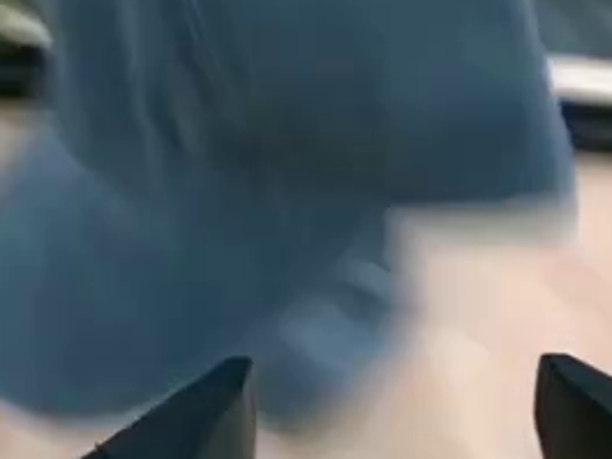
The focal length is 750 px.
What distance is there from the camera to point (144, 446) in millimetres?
74

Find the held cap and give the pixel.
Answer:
(273, 93)

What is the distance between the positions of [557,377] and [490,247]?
0.44 m

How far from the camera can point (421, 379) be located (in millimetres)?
421

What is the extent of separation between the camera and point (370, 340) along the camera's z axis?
0.42 metres

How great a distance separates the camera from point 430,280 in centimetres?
48.6

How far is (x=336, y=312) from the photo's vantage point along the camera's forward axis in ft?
1.36

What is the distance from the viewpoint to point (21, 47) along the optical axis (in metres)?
0.58

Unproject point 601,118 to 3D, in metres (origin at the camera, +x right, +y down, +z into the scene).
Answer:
(0.265, -0.099, 0.664)

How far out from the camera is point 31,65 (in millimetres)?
566

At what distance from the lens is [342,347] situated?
404 millimetres

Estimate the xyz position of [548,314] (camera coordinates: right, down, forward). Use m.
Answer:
(0.158, 0.056, 0.479)
